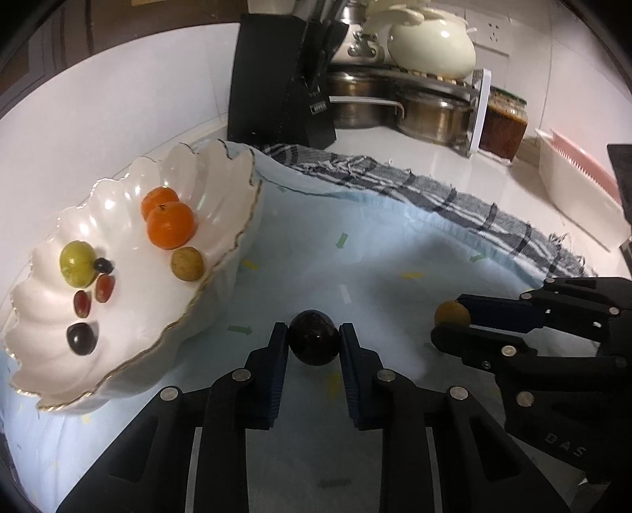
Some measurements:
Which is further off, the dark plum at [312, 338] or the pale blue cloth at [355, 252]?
the pale blue cloth
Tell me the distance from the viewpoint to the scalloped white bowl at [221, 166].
about 20.1 centimetres
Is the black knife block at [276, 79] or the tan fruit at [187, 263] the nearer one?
the tan fruit
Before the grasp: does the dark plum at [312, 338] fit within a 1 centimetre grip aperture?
no
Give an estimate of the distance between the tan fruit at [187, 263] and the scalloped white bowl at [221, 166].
about 10.0 centimetres
